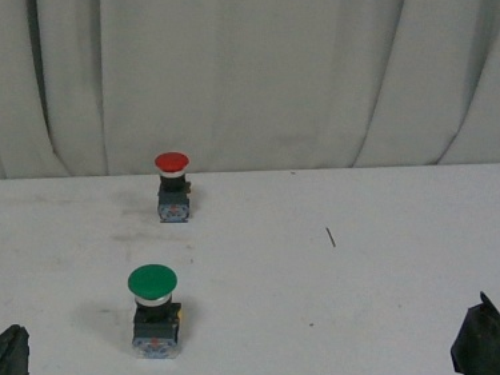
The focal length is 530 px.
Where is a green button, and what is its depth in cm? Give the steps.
Location: (152, 280)
Opposite edges: (128, 282), (176, 282)
Span in pixels = 176 - 128 = 48 px
Real span ≈ 3.6 cm
Distance from the camera = focal length · real span / span in pixels = 530 · 3.6 / 48 = 39.8 cm
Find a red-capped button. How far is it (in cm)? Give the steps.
Location: (171, 162)
Opposite edges: (155, 162), (188, 162)
Span in pixels = 188 - 155 = 33 px
Real span ≈ 3.6 cm
Distance from the camera = focal length · real span / span in pixels = 530 · 3.6 / 33 = 57.8 cm
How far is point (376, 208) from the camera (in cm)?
62.6
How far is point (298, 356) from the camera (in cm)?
43.3
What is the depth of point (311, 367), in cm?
42.3
